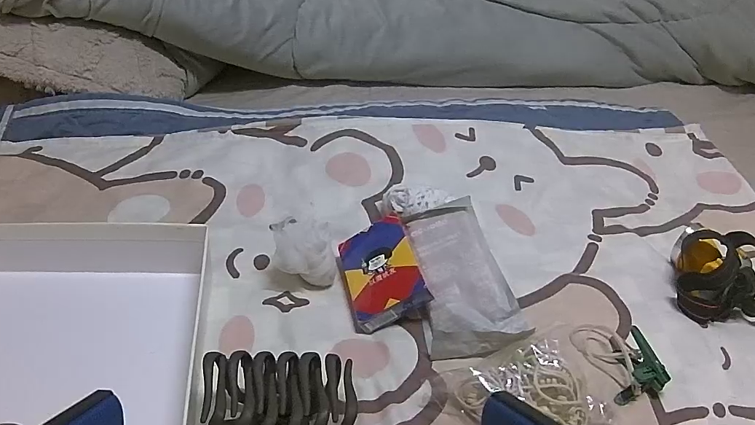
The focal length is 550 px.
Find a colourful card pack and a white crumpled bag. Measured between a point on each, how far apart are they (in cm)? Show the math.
Colourful card pack: at (381, 281), depth ≈ 42.3 cm
White crumpled bag: at (304, 251), depth ≈ 43.5 cm
Gap in the image plane ≈ 6.4 cm
Depth gap = 43.5 - 42.3 = 1.2 cm
Straight-line distance = √(gap in the image plane² + depth gap²) = √(6.4² + 1.2²) = 6.5 cm
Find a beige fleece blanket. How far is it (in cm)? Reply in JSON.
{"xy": [28, 65], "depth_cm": 59.8}
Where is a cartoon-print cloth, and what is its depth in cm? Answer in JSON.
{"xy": [523, 175], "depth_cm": 53.9}
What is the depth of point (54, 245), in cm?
45.2
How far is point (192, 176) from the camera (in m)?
0.56
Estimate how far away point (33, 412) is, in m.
0.35
